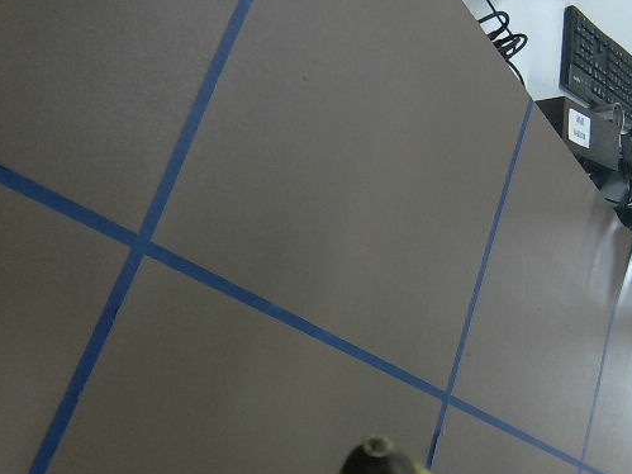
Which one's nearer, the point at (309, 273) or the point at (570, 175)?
The point at (309, 273), I think.

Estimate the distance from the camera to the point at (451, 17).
I'd estimate 63.4 cm.

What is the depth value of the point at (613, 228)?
Close to 93.9 cm.

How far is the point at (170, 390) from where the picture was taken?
Approximately 41.1 cm.

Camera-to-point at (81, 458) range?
37.0 cm or so.

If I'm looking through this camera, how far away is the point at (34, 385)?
It's roughly 35.2 cm from the lens.

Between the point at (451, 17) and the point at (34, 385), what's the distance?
Roughly 53.0 cm in a straight line.

